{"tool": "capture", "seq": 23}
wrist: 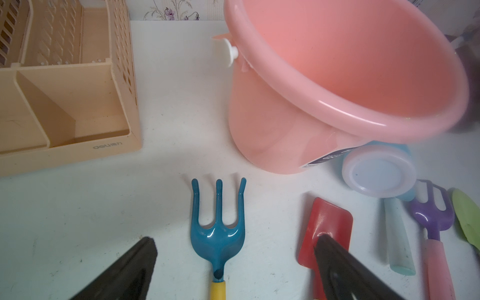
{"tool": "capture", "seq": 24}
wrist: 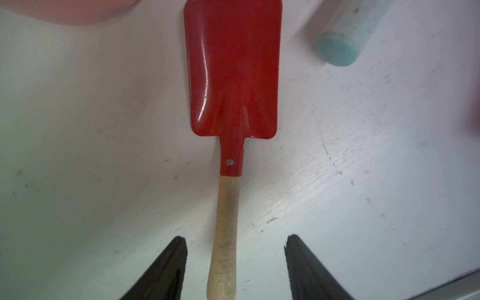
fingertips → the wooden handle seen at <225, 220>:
3.1 cm
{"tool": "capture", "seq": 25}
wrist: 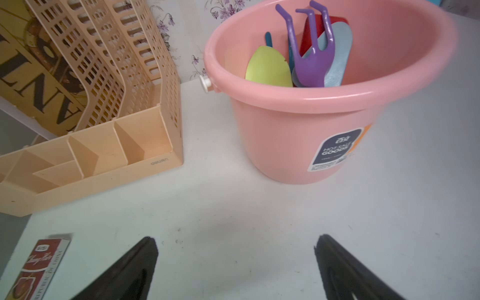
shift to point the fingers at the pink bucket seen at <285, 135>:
right 4.6 cm, then up 2.6 cm
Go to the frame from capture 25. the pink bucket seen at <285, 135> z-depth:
16.0 cm
